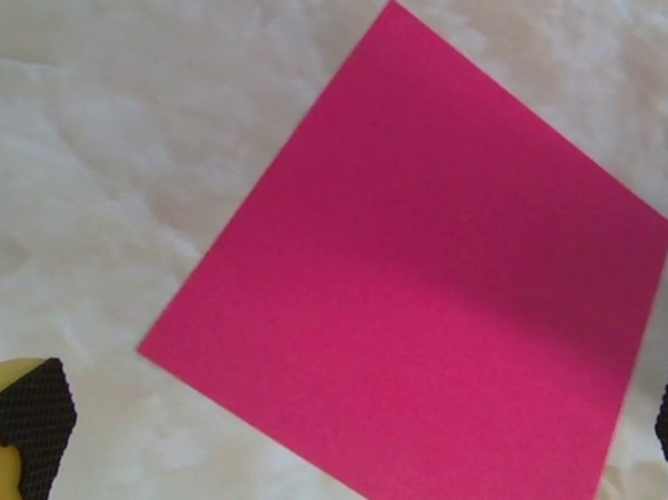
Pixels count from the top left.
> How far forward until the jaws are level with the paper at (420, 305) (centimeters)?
13.0 cm ahead.
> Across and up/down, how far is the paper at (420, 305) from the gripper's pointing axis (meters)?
Go 0.023 m right and 0.085 m down.
